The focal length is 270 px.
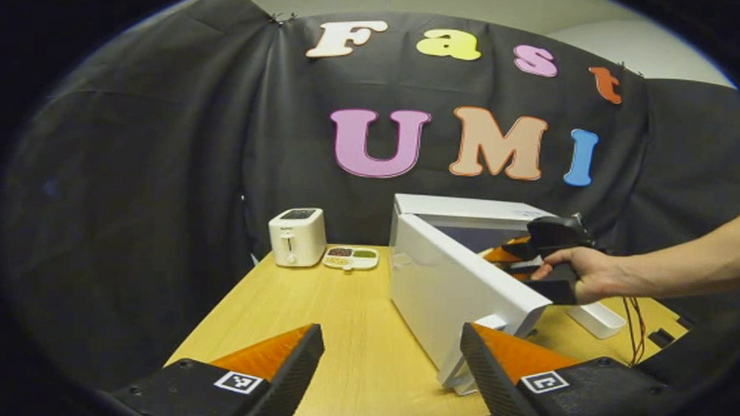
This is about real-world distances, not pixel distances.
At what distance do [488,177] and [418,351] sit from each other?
0.642 metres

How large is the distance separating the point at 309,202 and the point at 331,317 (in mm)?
469

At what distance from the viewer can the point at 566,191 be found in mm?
787

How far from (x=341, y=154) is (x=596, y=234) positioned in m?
1.003

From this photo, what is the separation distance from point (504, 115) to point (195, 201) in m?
0.989

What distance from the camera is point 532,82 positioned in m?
0.672

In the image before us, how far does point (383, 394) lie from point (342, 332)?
6.81 inches

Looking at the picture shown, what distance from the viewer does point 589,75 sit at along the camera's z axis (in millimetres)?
627

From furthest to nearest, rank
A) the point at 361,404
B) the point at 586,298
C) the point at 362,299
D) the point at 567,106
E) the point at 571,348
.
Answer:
the point at 567,106
the point at 362,299
the point at 571,348
the point at 361,404
the point at 586,298

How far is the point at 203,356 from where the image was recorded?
1.040 ft

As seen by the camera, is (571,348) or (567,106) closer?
(571,348)

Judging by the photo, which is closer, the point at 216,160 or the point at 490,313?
the point at 490,313

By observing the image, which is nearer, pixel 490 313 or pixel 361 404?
pixel 490 313

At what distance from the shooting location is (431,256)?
1.141 feet

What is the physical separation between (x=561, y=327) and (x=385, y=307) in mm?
392

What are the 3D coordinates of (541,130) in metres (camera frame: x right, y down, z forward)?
(0.563, -0.312, 0.724)

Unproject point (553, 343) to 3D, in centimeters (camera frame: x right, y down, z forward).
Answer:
(34.0, 28.2, 34.8)

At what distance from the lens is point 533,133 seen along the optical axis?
731 millimetres

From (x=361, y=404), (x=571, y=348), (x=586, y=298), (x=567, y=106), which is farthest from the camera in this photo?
(x=567, y=106)

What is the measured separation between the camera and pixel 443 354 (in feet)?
0.996

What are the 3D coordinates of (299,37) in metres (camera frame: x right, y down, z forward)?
(-0.238, -0.625, 0.670)

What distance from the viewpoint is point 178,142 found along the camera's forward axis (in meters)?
0.573

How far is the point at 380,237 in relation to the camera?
0.881 m
